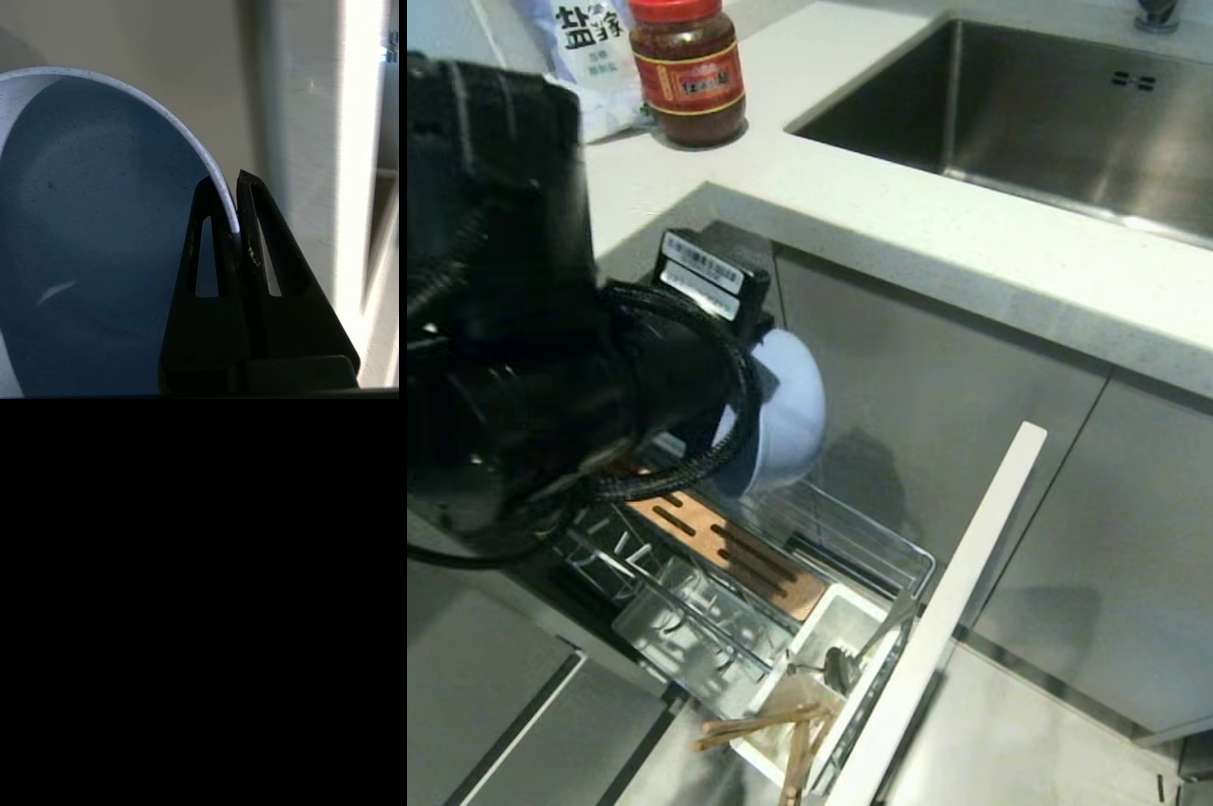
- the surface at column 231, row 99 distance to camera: 244 millimetres
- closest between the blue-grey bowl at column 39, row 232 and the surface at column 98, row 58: The blue-grey bowl at column 39, row 232
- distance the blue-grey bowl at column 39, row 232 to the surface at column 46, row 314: 39 millimetres
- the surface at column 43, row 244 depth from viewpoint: 177 millimetres
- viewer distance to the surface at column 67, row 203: 173 millimetres
